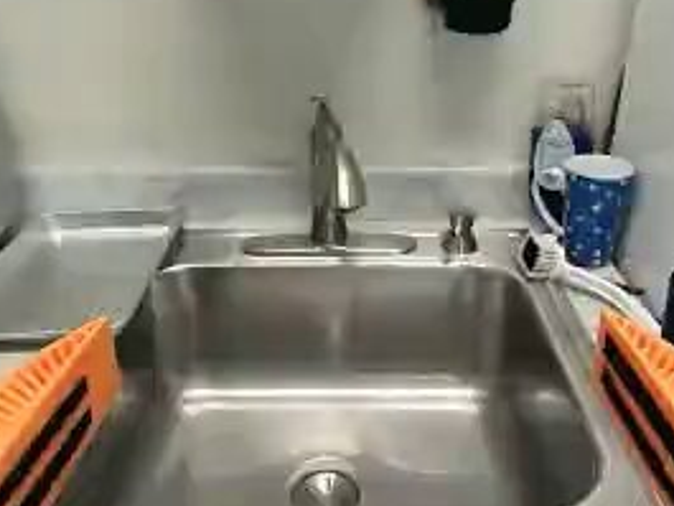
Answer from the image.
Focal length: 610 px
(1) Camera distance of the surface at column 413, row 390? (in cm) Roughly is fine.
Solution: 92
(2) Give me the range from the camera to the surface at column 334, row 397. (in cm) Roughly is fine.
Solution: 92
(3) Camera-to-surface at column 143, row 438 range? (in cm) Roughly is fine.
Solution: 81
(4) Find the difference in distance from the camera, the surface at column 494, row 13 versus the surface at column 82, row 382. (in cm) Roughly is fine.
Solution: 59
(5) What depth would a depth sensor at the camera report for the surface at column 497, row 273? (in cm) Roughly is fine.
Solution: 85
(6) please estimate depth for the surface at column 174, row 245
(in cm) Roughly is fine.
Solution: 92
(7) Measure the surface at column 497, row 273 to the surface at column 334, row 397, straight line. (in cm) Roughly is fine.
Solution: 30
